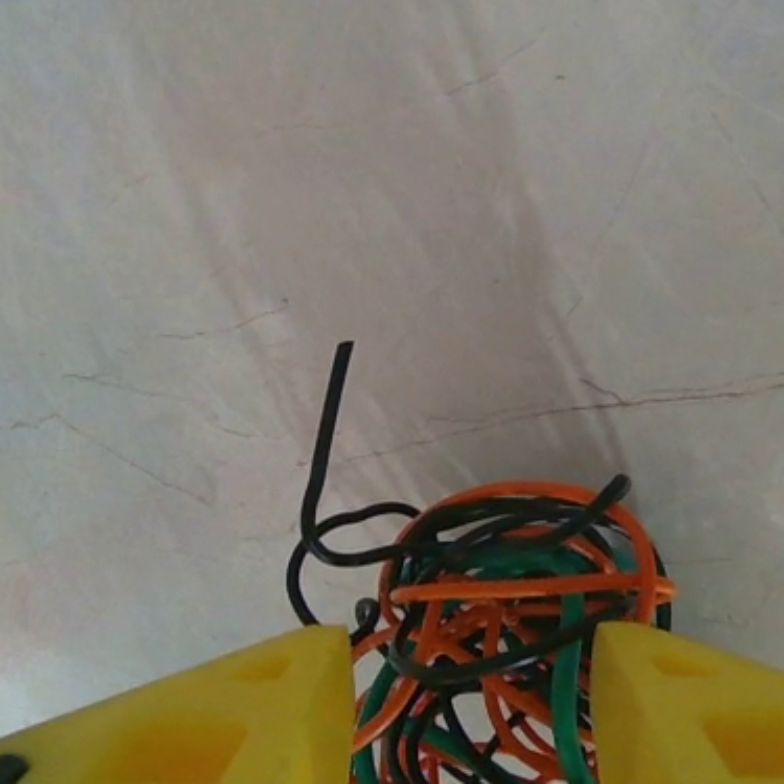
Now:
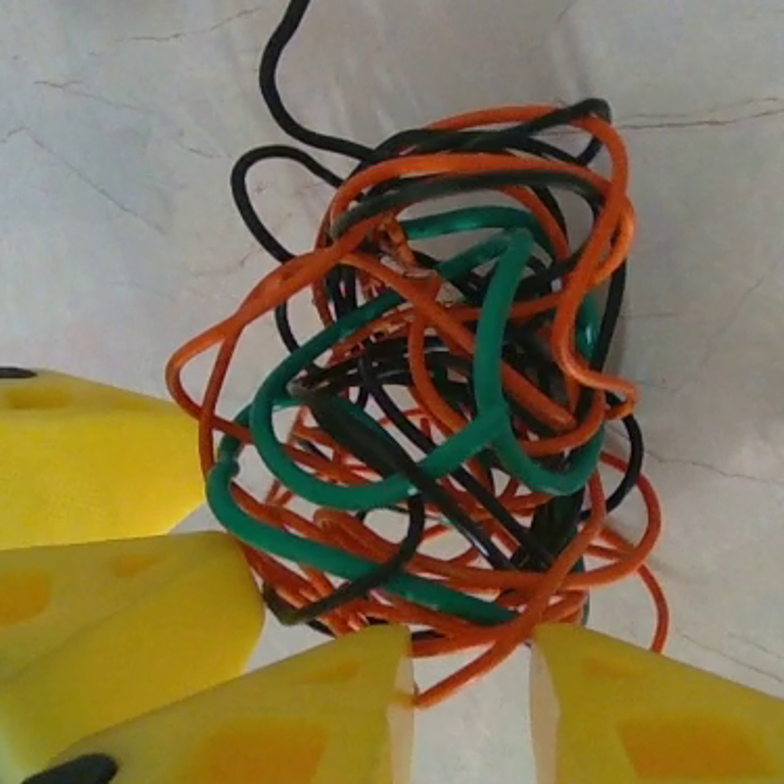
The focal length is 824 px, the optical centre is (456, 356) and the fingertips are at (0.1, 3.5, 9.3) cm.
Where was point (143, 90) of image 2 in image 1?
[173, 381]
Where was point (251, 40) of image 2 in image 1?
[275, 337]
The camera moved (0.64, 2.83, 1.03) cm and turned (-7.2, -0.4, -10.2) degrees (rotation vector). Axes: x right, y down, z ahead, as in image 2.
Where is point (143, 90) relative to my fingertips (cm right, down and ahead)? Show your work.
In image 1: (173, 381)
Lens distortion: small
Corrected for the turn = (173, 381) rotated by (7.2, 0.4, 10.2) degrees = (186, 227)
Shift in y = 227 - 90 = 137 px
Pixels from centre = 227 - 356 = -129 px
Depth = (focal length × move down - pixels from centre × move ahead) / shift = (824 × 2.83 - (-129) × 1.03) / 137 = (2331.92 - (-132.87)) / 137 = 2464.79 / 137 = 18.0 cm
Right of the camera = (x - centre x) × depth / focal length = (143 - 456) × 18.0 / 824 = -6.8 cm
Down from the camera = (y - centre y) × depth / focal length = (90 - 356) × 18.0 / 824 = -5.8 cm
From the fingertips = (right, down, depth) - fingertips = (-6.8, -5.8, 18.0) - (0.1, 3.5, 9.3) = (-6.9, -9.3, 8.7) cm
Between the fingers? no
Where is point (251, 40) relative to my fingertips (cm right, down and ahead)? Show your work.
In image 1: (275, 337)
Lens distortion: small
Corrected for the turn = (275, 337) rotated by (7.2, 0.4, 10.2) degrees = (294, 201)
Shift in y = 201 - 40 = 161 px
Pixels from centre = 201 - 356 = -155 px
Depth = (focal length × move down - pixels from centre × move ahead) / shift = (824 × 2.83 - (-155) × 1.03) / 161 = (2331.92 - (-159.65)) / 161 = 2491.57 / 161 = 15.5 cm
Right of the camera = (x - centre x) × depth / focal length = (251 - 456) × 15.5 / 824 = -3.9 cm
Down from the camera = (y - centre y) × depth / focal length = (40 - 356) × 15.5 / 824 = -5.9 cm
From the fingertips = (right, down, depth) - fingertips = (-3.9, -5.9, 15.5) - (0.1, 3.5, 9.3) = (-4.0, -9.4, 6.2) cm
Between the fingers? no
